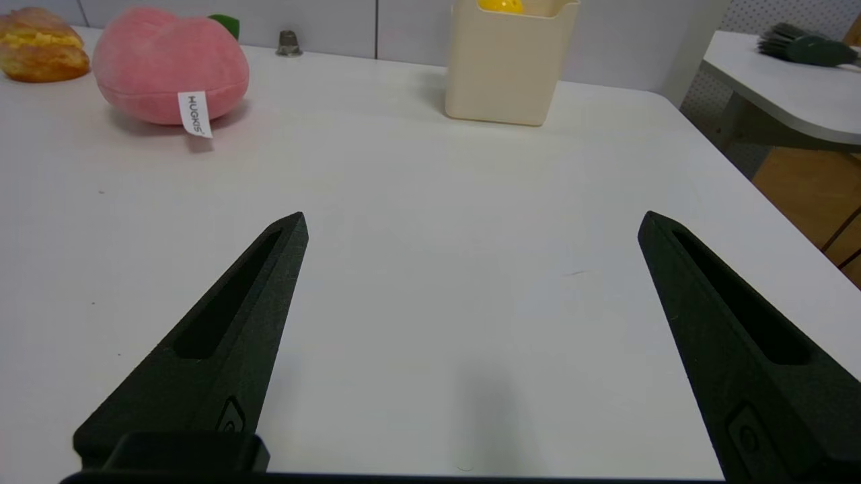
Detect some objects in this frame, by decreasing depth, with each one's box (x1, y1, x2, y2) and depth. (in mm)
1. dark green brush: [758, 23, 861, 67], 840 mm
2. small gray metal part: [276, 30, 303, 57], 580 mm
3. beige plastic bin: [445, 0, 579, 126], 431 mm
4. yellow toy: [0, 7, 89, 83], 430 mm
5. pink peach plush toy: [92, 7, 249, 125], 344 mm

